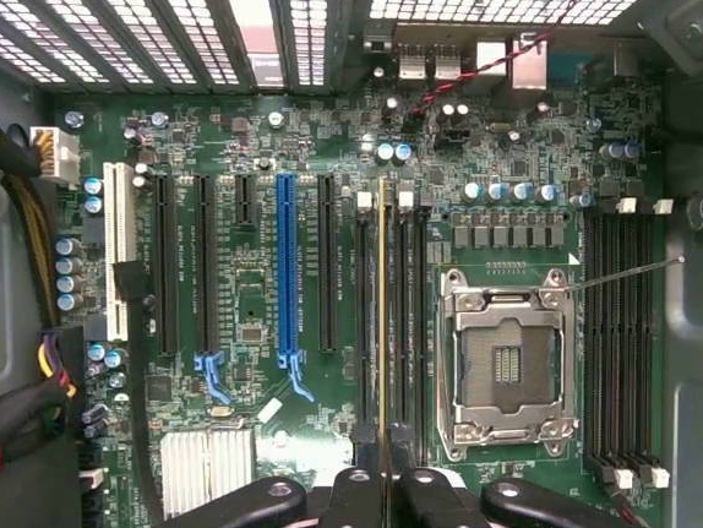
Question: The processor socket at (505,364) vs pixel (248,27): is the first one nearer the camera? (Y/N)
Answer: N.

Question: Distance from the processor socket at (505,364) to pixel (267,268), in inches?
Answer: 5.3 inches.

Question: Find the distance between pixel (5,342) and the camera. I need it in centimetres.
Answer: 21.1 centimetres.

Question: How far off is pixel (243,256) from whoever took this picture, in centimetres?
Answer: 24.9 centimetres.

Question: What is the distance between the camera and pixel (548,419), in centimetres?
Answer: 25.3 centimetres.

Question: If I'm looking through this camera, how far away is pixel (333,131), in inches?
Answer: 9.9 inches.

